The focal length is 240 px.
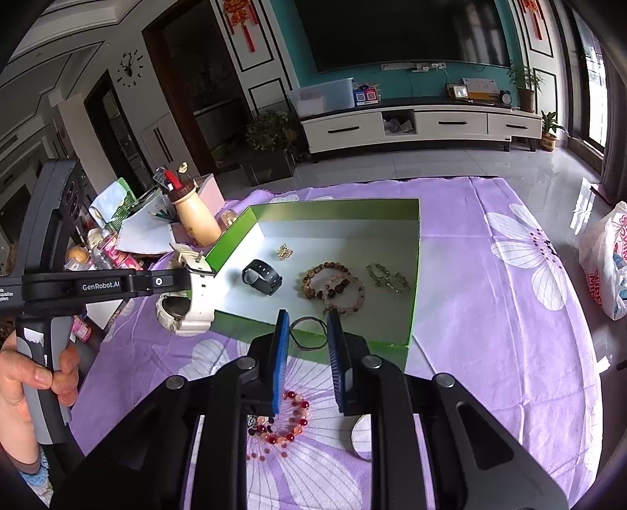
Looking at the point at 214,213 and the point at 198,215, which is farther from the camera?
the point at 214,213

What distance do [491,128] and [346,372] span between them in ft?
6.743

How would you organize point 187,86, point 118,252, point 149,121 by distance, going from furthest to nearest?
point 187,86 → point 149,121 → point 118,252

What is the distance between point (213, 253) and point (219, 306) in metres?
0.081

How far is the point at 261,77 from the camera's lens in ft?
5.379

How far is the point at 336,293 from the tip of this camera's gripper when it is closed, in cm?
17.7

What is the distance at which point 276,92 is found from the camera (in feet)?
5.675

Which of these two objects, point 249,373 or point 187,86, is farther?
point 187,86

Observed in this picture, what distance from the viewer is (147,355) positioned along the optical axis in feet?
0.993

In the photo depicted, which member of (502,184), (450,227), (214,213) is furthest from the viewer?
(214,213)

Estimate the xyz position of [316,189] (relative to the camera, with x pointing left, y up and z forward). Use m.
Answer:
(-0.014, 0.150, 0.537)

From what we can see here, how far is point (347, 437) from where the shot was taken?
0.174 m

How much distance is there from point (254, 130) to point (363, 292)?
1.907 metres

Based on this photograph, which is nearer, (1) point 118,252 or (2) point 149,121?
(1) point 118,252

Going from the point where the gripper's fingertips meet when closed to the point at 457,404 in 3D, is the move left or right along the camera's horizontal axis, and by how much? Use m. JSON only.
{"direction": "right", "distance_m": 0.041}

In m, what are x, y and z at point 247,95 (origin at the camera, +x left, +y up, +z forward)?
(0.557, 1.436, 1.780)

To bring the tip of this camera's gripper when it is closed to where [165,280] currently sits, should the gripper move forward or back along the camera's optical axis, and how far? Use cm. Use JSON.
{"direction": "forward", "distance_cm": 3.3}

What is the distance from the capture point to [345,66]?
1439mm

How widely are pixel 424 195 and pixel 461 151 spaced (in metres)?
1.557

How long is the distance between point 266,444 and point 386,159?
1.791m

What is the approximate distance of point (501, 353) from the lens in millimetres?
177

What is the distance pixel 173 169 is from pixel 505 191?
10.310 feet

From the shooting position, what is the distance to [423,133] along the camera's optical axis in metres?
1.467

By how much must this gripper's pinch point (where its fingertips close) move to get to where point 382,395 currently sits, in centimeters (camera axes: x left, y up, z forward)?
(-1.9, -0.2, -7.2)

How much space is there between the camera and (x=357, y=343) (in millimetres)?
89

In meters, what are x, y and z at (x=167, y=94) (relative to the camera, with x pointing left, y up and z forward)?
(1.533, 1.736, 1.837)

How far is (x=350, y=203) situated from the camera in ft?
1.077
